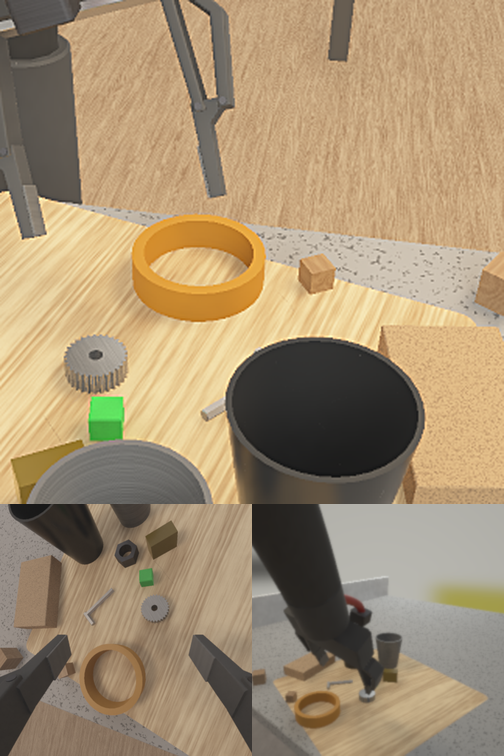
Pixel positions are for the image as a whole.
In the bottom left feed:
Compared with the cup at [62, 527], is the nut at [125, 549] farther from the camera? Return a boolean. True
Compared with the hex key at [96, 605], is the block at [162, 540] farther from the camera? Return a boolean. False
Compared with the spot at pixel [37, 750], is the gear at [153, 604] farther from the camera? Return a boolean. False
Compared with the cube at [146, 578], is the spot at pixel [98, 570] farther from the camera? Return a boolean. True
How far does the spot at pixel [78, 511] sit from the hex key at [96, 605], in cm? Just about 12.0 cm.
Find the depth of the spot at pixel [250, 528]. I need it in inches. I'd say 7.0 in.
